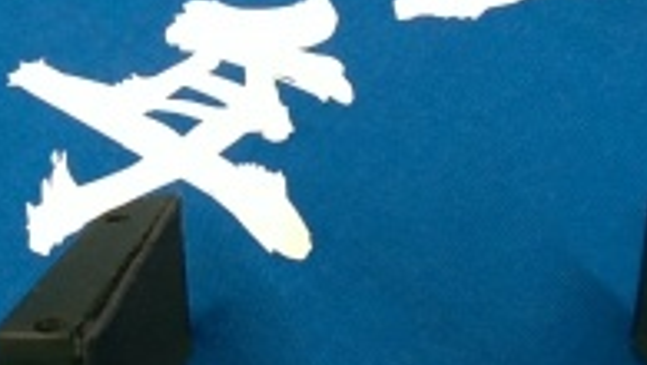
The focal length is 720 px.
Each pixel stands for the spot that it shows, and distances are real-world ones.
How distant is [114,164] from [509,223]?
58 millimetres

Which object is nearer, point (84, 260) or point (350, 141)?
point (84, 260)

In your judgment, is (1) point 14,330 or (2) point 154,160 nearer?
(1) point 14,330

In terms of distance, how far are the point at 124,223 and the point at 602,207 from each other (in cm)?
6.5

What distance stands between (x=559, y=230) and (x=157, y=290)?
55mm

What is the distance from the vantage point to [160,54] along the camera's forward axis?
12.3 centimetres

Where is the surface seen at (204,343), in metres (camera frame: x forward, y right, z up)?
(0.094, -0.015, -0.021)

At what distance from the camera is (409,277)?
0.320 feet

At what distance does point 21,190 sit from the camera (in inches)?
4.16

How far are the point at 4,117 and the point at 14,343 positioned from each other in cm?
6.3

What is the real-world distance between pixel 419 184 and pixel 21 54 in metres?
0.072

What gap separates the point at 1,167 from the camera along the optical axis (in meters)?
0.109

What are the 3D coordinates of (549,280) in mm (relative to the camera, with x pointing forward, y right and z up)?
(96, 31, -13)

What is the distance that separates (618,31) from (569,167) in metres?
0.034

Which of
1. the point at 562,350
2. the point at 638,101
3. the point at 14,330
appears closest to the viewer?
the point at 14,330

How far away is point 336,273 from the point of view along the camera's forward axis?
0.098m

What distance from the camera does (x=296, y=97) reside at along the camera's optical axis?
11.5cm

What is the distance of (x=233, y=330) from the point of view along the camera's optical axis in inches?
3.73

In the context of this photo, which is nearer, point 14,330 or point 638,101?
point 14,330

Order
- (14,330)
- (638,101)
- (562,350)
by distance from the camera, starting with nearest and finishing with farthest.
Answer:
(14,330), (562,350), (638,101)

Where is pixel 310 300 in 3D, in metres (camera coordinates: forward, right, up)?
(0.096, -0.002, -0.016)

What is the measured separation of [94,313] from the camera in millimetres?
67

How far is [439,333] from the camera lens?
9.4cm
